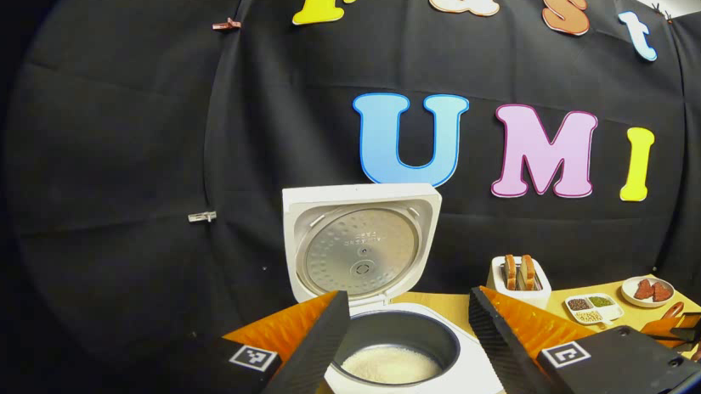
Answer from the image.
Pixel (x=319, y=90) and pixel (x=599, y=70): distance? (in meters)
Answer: About 0.945m apart.
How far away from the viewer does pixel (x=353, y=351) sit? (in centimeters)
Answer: It's about 42.5cm away.
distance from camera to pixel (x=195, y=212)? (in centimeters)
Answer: I'd estimate 80.5cm.
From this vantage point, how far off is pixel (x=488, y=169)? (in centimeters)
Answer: Estimated at 69.6cm.
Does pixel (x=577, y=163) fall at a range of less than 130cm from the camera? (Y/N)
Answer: Y
